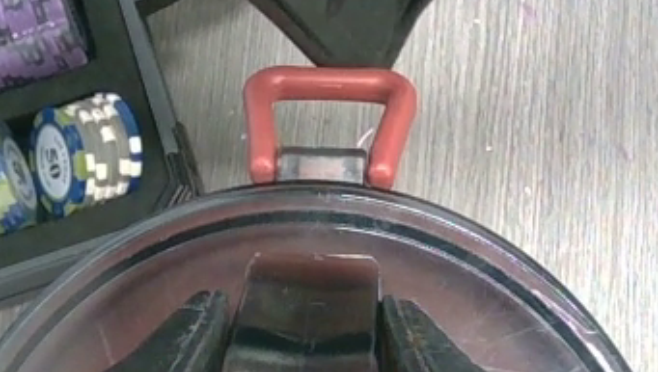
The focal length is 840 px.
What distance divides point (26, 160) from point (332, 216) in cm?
19.4

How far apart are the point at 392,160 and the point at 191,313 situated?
5.5 centimetres

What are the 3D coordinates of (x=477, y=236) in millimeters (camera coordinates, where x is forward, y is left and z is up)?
(157, -28, -9)

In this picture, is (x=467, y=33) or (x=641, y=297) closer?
(x=641, y=297)

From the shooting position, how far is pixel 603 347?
15.0cm

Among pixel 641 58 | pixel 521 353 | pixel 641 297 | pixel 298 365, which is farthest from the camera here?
pixel 641 58

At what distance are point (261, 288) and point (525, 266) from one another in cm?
5.0

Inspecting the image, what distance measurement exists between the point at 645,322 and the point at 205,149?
19.2cm

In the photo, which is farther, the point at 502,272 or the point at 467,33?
the point at 467,33

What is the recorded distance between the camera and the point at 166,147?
296 millimetres

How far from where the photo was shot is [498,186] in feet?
1.131

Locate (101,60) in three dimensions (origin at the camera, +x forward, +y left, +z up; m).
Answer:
(0.305, 0.083, 0.046)

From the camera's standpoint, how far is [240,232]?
15.8 centimetres

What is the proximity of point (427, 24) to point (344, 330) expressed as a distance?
0.838ft

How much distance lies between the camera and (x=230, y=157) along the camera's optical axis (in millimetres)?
349

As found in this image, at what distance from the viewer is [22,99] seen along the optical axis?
0.302m

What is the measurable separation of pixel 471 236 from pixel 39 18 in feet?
0.649

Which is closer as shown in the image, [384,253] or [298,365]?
[298,365]

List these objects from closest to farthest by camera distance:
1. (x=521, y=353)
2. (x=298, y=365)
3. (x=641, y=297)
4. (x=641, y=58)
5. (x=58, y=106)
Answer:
(x=298, y=365) < (x=521, y=353) < (x=58, y=106) < (x=641, y=297) < (x=641, y=58)

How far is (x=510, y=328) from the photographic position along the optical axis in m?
0.152

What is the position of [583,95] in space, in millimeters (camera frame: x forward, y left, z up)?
(353, -107, 38)

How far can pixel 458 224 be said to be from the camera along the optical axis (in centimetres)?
15.7

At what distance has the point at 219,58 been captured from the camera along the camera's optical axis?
14.13 inches
